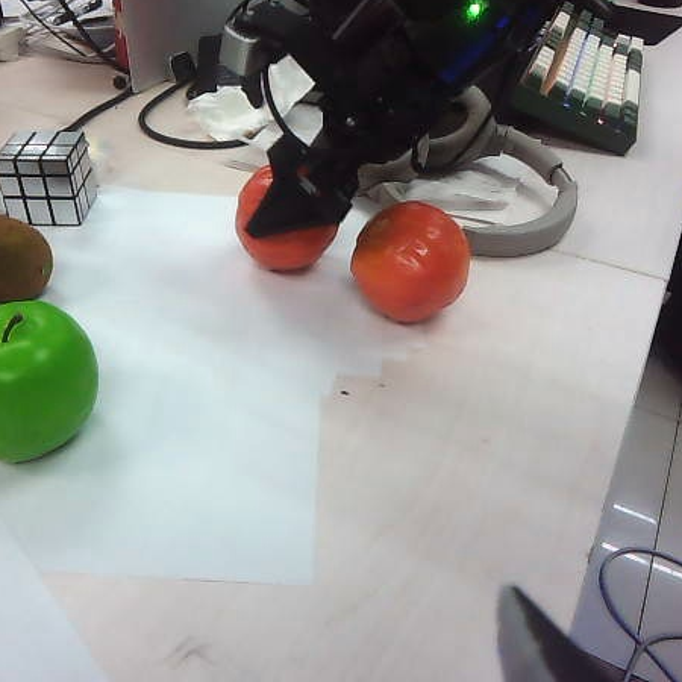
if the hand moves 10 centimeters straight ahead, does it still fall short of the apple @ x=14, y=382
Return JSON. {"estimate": true}
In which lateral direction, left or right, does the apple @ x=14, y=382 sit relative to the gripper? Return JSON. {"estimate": "left"}
